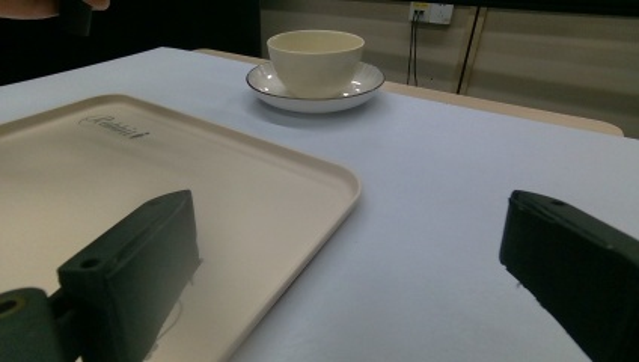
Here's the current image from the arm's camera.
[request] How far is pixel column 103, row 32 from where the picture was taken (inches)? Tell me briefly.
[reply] Relative to the camera, pixel column 103, row 32 sits at a depth of 39.1 inches.
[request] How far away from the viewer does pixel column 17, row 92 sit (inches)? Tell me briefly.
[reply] The z-distance from the camera to pixel column 17, row 92 is 18.4 inches.
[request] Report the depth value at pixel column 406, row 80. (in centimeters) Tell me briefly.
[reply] The distance between the lens and pixel column 406, row 80 is 154.1 centimeters.
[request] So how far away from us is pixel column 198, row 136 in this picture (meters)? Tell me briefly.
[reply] The z-distance from the camera to pixel column 198, row 136 is 0.347 meters.
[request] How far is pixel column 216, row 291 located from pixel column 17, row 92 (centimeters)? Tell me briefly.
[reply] Pixel column 216, row 291 and pixel column 17, row 92 sit about 49.8 centimeters from each other.
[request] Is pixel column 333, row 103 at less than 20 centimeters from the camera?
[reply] nope
